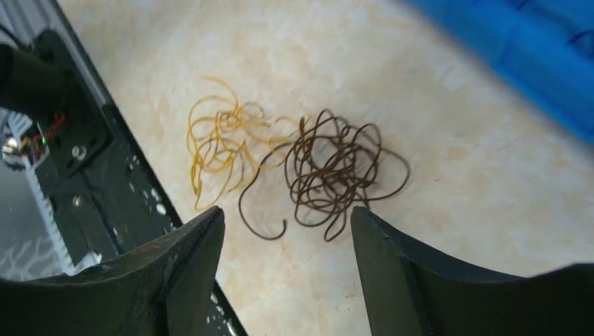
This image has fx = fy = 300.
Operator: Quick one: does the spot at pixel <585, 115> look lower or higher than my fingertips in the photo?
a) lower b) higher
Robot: b)
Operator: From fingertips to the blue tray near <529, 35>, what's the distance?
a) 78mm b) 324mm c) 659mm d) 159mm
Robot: d)
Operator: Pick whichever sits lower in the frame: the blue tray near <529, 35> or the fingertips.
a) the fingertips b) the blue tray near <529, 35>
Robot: a)
